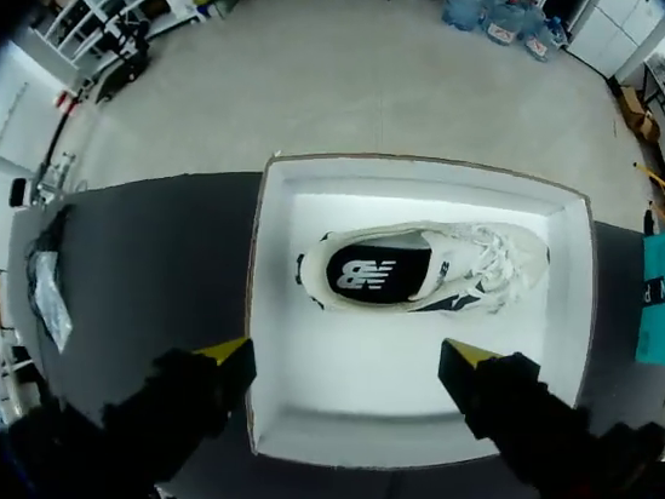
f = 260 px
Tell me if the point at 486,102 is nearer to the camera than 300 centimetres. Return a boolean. True
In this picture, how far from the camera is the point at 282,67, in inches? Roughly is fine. In camera coordinates, the point at 282,67 has a depth of 52 inches.
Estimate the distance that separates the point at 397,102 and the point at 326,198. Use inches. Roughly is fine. The direct distance between the point at 397,102 and the point at 326,198 works out to 47 inches.
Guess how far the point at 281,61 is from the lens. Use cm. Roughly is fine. In camera coordinates, the point at 281,61 has a depth of 132 centimetres.
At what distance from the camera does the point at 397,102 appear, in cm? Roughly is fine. The point at 397,102 sits 118 centimetres from the camera.
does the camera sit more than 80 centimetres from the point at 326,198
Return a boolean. False
